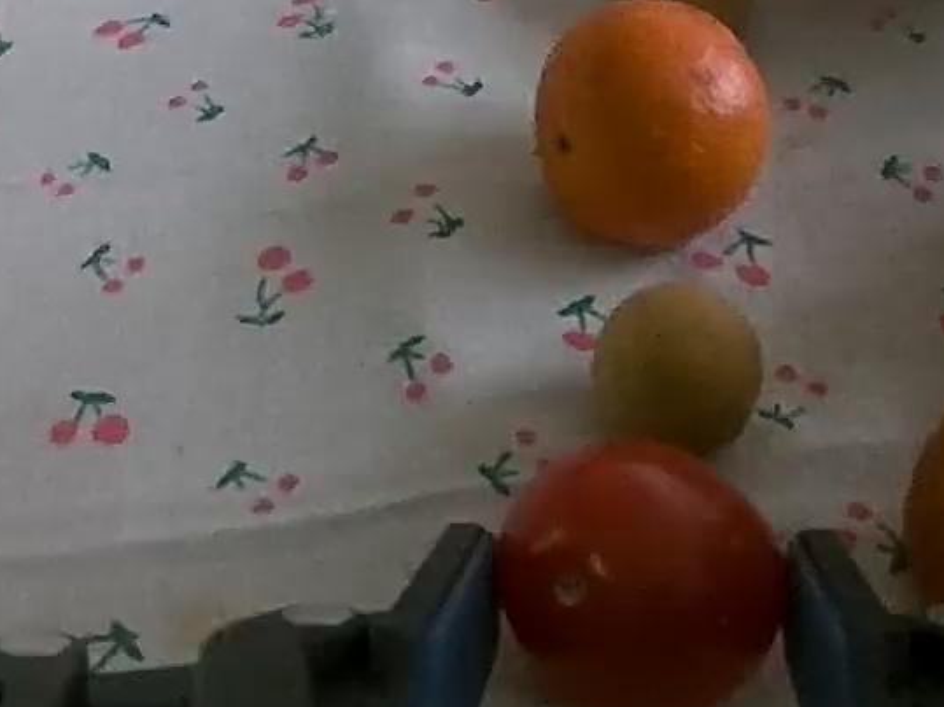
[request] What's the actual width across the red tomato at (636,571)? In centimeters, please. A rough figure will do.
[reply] About 3 centimeters, judging by the image.
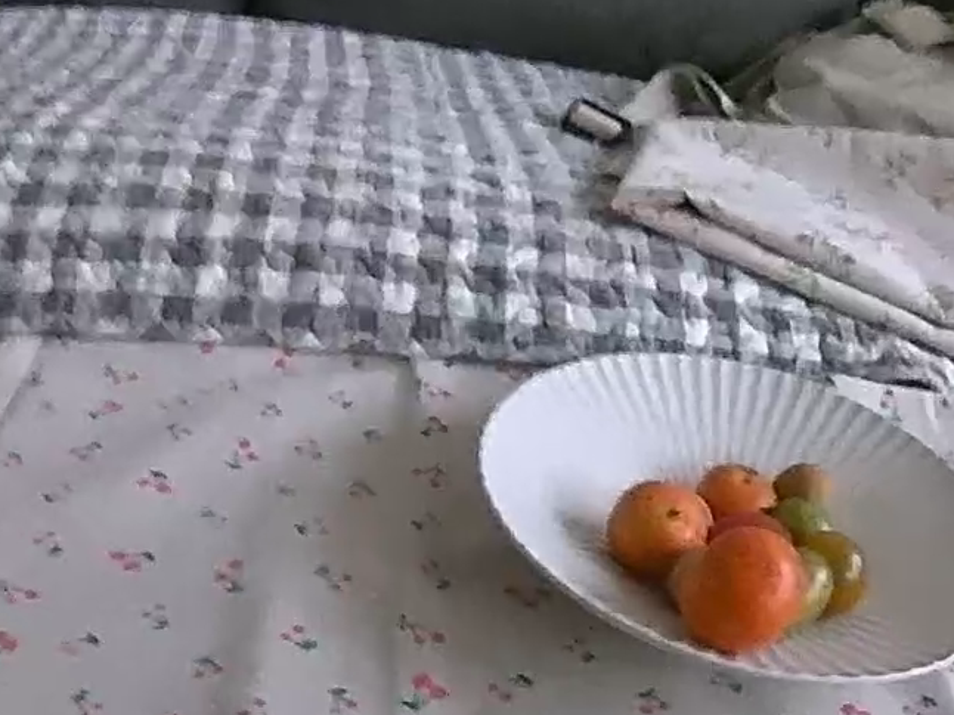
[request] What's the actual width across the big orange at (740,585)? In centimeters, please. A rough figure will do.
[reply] About 4 centimeters, judging by the image.
